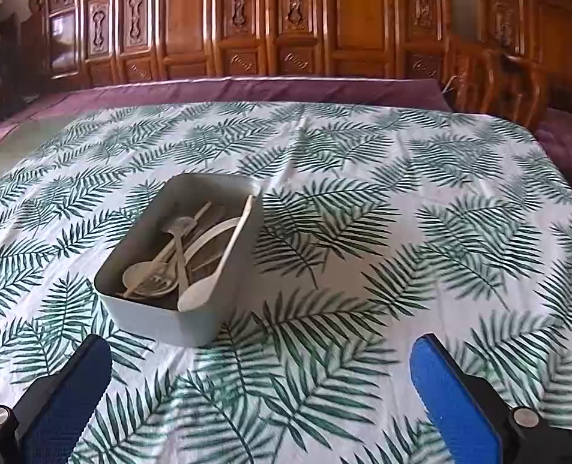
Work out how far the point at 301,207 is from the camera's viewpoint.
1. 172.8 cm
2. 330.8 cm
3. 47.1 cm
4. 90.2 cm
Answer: 3
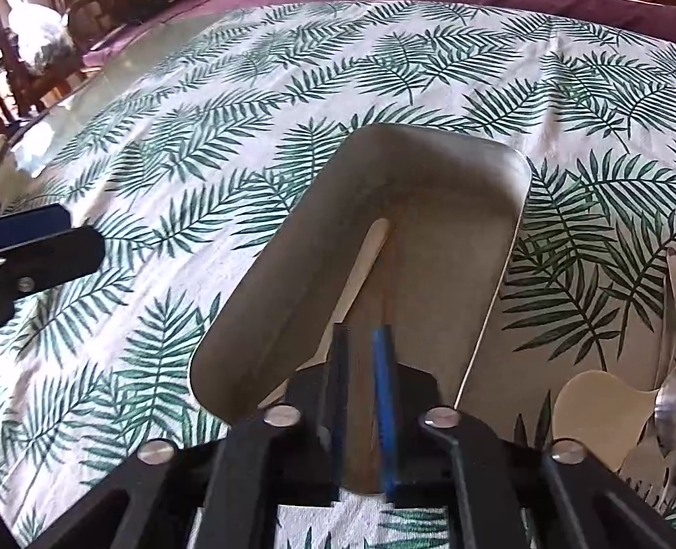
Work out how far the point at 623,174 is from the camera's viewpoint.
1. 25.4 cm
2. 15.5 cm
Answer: 1
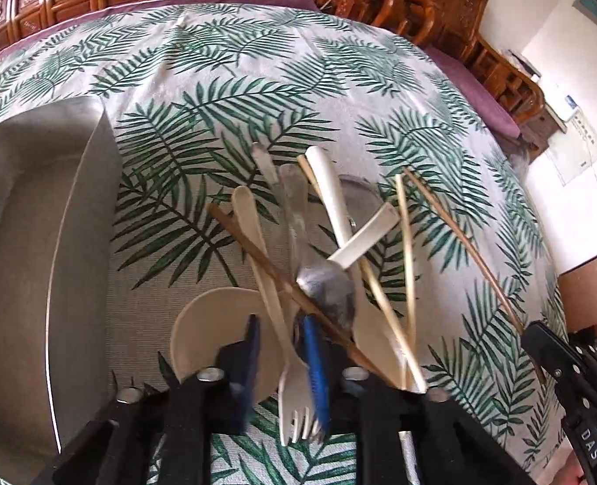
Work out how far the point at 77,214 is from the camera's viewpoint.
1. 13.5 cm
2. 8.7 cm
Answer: 2
